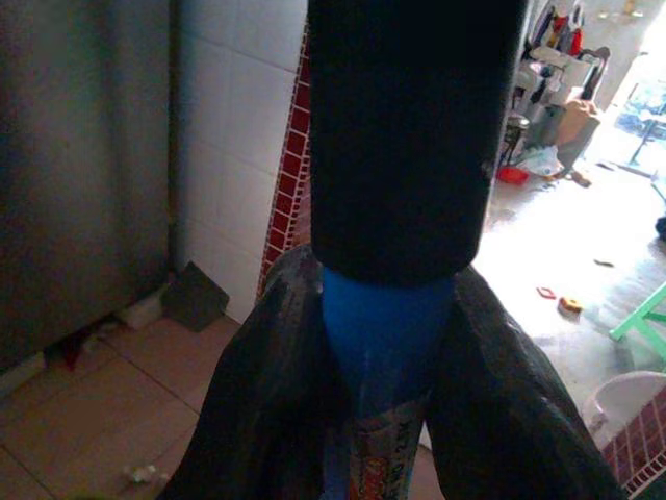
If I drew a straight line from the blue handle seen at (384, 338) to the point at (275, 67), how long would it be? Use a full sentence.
Between the blue handle seen at (384, 338) and the point at (275, 67), the distance is 0.948 metres.

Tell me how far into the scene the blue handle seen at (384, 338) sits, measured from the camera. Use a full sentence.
The z-distance from the camera to the blue handle seen at (384, 338) is 0.062 metres.

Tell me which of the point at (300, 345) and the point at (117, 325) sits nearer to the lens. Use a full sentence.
Of the two, the point at (300, 345) and the point at (117, 325), the one nearest the camera is the point at (300, 345).

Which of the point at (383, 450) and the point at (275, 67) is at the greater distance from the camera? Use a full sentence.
Given the point at (383, 450) and the point at (275, 67), the farther one from the lens is the point at (275, 67).

